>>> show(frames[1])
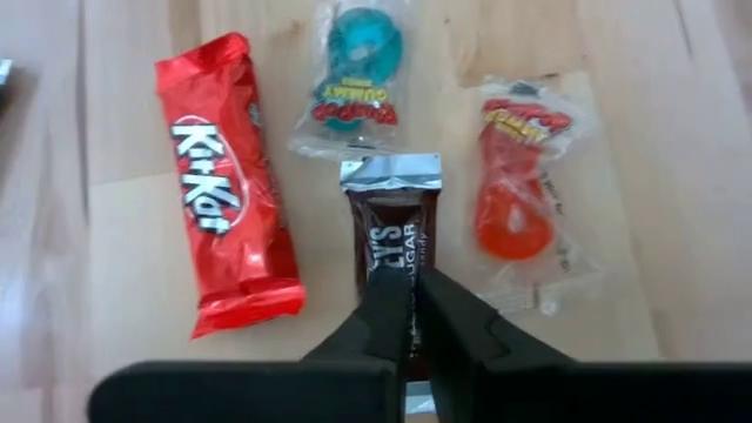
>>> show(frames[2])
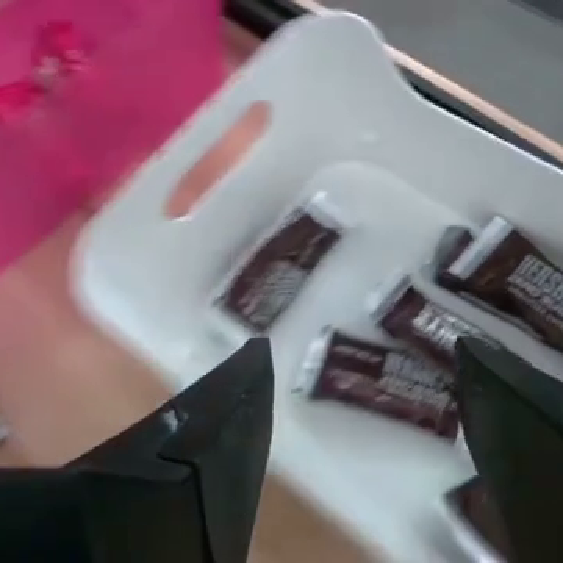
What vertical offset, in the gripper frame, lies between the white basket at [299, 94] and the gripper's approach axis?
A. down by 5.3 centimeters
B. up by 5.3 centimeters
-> B
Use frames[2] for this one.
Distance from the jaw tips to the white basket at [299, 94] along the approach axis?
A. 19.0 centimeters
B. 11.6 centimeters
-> B
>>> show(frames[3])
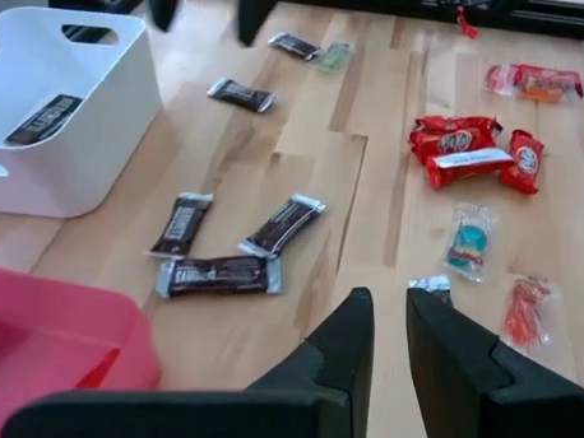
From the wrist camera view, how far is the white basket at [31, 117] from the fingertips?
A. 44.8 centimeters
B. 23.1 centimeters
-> A
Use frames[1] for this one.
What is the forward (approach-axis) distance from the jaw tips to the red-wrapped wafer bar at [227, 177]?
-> 1.1 centimeters
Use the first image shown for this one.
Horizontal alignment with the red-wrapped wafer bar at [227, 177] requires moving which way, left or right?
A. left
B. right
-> A
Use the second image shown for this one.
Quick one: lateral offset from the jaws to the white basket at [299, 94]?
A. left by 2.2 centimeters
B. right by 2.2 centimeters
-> A
